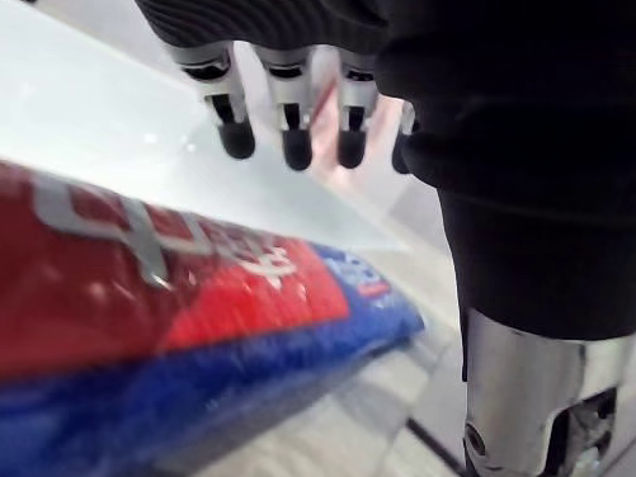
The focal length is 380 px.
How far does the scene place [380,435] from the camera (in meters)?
0.107

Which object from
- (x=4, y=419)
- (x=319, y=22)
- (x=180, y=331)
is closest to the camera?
(x=4, y=419)

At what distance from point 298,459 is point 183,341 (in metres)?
0.041

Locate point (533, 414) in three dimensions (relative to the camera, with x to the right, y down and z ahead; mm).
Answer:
(36, 30, 64)

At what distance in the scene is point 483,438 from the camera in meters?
0.073

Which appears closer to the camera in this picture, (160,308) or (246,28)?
(160,308)

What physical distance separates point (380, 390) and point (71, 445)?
9.2 cm

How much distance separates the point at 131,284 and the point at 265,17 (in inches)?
2.26

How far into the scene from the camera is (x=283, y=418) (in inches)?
3.18

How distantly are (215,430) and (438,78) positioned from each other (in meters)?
0.063

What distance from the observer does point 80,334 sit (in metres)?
0.045

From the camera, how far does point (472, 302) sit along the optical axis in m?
0.064

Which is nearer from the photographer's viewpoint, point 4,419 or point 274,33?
point 4,419

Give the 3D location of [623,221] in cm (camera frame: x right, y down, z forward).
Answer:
(3.7, -0.2, 4.6)

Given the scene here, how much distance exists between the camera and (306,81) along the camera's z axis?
127 mm

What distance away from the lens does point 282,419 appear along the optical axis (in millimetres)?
80

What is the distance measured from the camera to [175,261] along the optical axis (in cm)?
6.3

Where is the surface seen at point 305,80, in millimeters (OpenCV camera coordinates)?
(-4, -51, 124)

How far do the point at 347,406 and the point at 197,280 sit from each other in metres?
0.058

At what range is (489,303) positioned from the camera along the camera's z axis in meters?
0.061

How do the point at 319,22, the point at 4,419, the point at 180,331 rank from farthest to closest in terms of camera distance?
the point at 319,22 > the point at 180,331 > the point at 4,419
